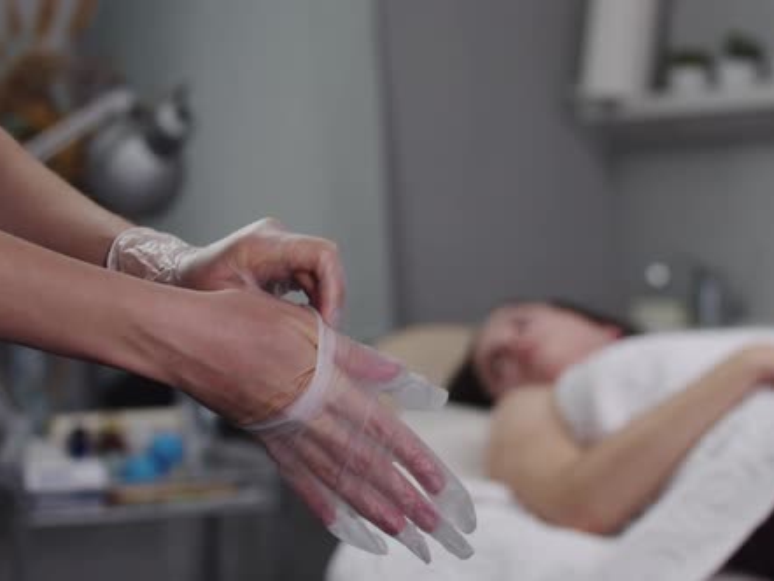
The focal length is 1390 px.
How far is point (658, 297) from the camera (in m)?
3.223
